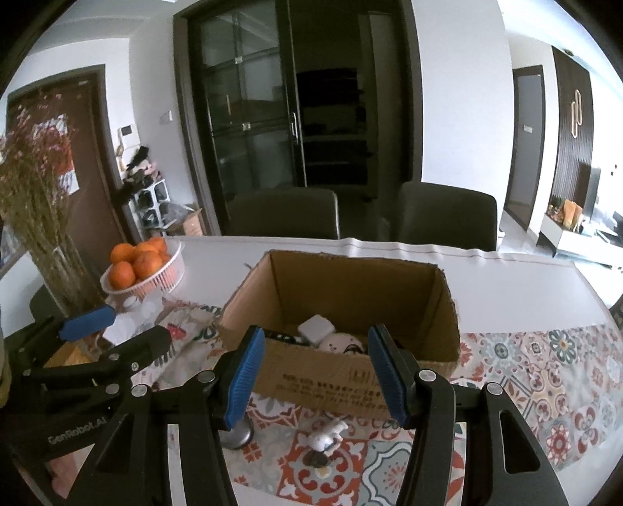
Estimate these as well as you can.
Distance between the spot at (303, 238) and the spot at (365, 218) please
[mm] -> 1168 mm
How much more distant from the viewpoint is the spot at (365, 218) than the spot at (391, 141) in mm? -> 393 mm
Determine whether the spot at (303, 238) or the spot at (188, 138) is closer to the camera. -> the spot at (303, 238)
At what distance from the camera does the spot at (328, 329) appear in mm? -> 344 mm
Which one is farther, camera-wise: the spot at (480, 156) or the spot at (302, 394)? -> the spot at (480, 156)
distance from the spot at (328, 329) to the spot at (480, 156) in mm? -> 1382 mm
